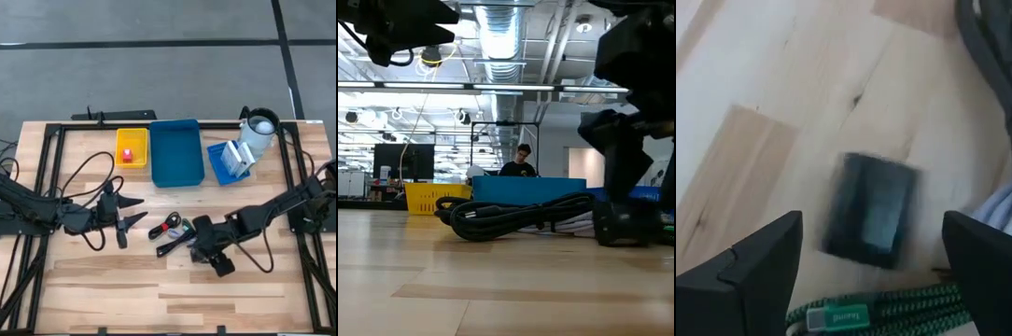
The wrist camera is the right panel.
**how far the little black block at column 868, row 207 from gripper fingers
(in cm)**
2.6

